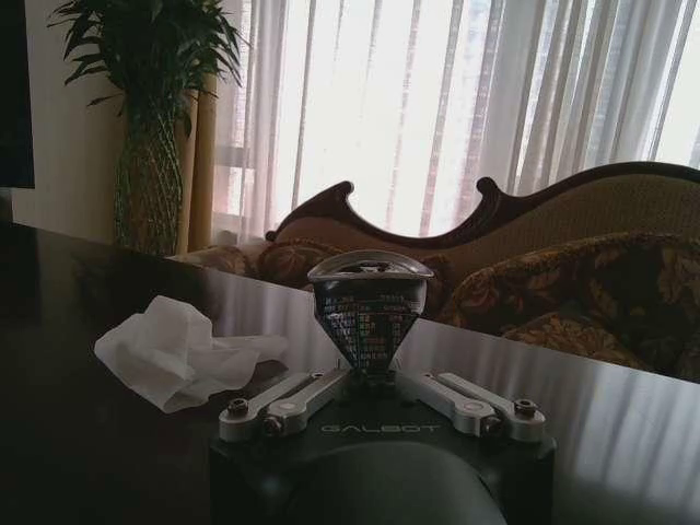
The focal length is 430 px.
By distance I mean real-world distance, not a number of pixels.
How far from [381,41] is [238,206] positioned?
1242 millimetres

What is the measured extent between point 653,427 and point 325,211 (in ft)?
5.093

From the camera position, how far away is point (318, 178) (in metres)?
2.381

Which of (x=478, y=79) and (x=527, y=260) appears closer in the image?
(x=527, y=260)

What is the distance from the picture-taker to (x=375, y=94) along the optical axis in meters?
2.193

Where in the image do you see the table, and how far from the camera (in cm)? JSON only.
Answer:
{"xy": [89, 439], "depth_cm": 20.1}

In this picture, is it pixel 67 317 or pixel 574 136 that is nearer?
pixel 67 317

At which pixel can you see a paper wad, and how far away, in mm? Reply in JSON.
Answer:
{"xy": [176, 350], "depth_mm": 220}

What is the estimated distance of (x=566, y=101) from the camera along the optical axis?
74.61 inches

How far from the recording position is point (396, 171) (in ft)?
7.270

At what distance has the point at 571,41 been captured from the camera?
1.851 metres

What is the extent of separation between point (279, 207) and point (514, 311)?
1.601 metres

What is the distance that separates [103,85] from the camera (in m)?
2.462

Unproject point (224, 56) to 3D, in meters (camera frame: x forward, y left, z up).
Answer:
(2.096, 0.595, 1.029)

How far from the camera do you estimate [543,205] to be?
1.455 metres

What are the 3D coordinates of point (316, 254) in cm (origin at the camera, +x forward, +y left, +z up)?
(154.7, 10.4, 3.8)

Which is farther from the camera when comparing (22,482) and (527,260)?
(527,260)

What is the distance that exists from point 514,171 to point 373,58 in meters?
0.908

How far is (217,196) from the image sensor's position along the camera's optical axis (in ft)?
8.817
